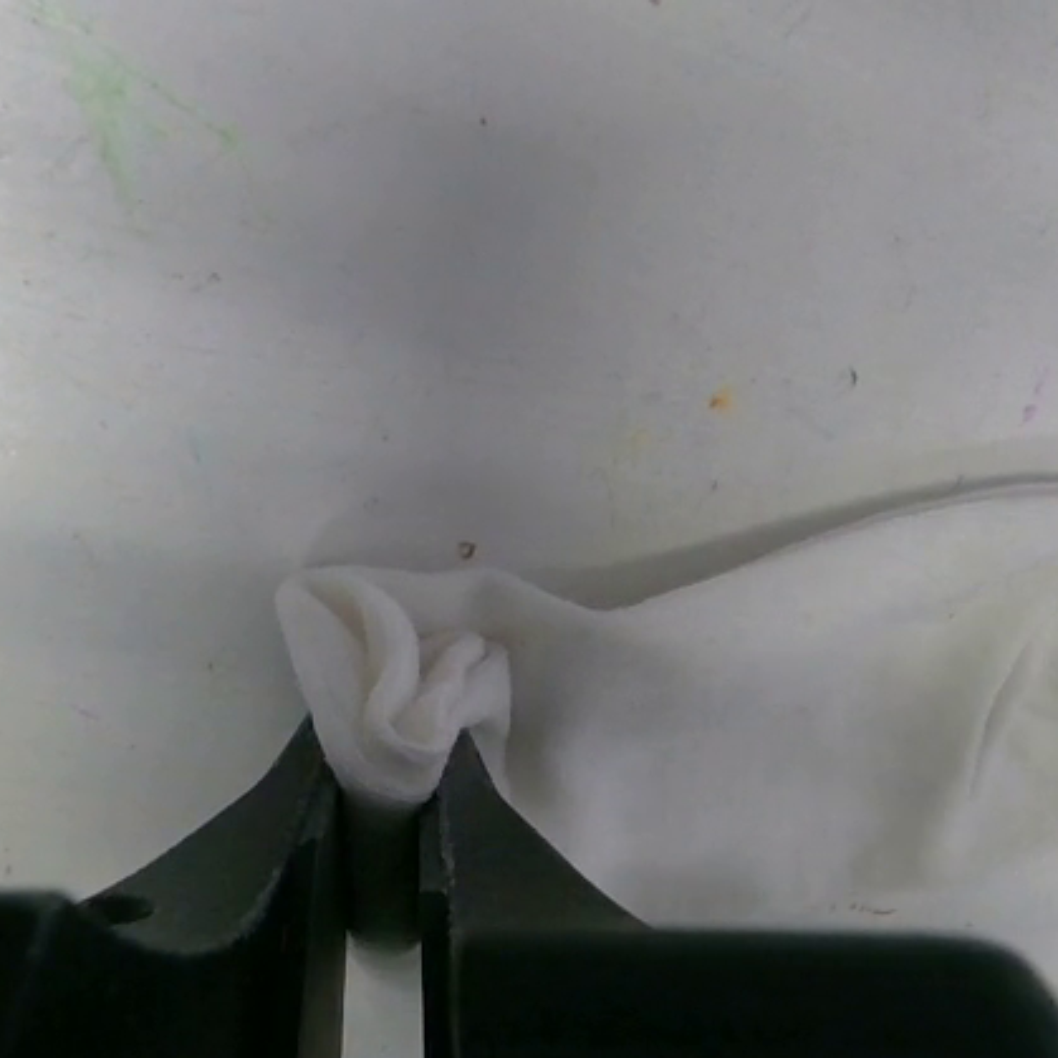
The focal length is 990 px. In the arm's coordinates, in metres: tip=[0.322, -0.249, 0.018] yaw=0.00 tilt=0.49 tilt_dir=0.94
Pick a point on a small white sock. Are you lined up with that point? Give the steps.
Small white sock: at (844, 710)
Where the gripper would land: (382, 699)
Error right in the picture ≈ 0.085 m
Error up in the picture ≈ -0.015 m
Picture right, in the arm's axes = (cos(yaw), sin(yaw)) = (cos(0.00), sin(0.00)) = (1.000, 0.000)
Picture up, in the arm's axes = (-sin(yaw), cos(yaw)) = (0.000, 1.000)
Move = error right * picture right + error up * picture up = 0.085 * (1.000, 0.000) + (-0.015) * (0.000, 1.000) = (0.085, -0.015) m
New position = tip + move = (0.322, -0.249) + (0.085, -0.015) = (0.407, -0.264) m
Length of the move = sqrt(0.085^2 + (-0.015)^2) = 0.086 m
Lined up (within 0.02 m)? 0.086 >= 0.02, so no
